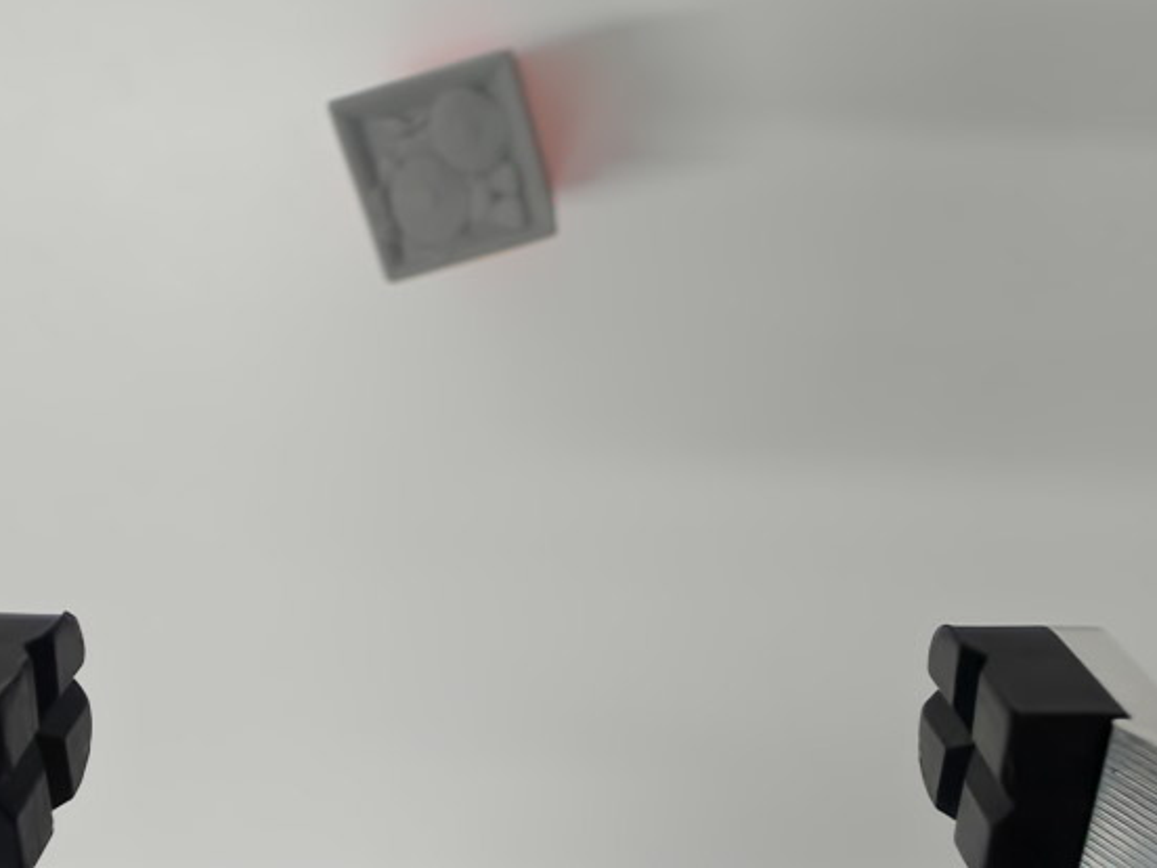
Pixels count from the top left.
Q1. What would you say the width of the grey cube is in millimeters? Tell me briefly.
A1. In reality, the grey cube is 55 mm wide.

Q2. how far away is the grey cube from the camera in this shot
Give it in millimeters. Answer in a sentence.
A2. The distance between the lens and the grey cube is 312 mm.

Q3. What depth would a depth sensor at the camera report for the white table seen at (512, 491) in millimeters? Answer in a sentence.
A3. The camera is separated from the white table by 453 mm.

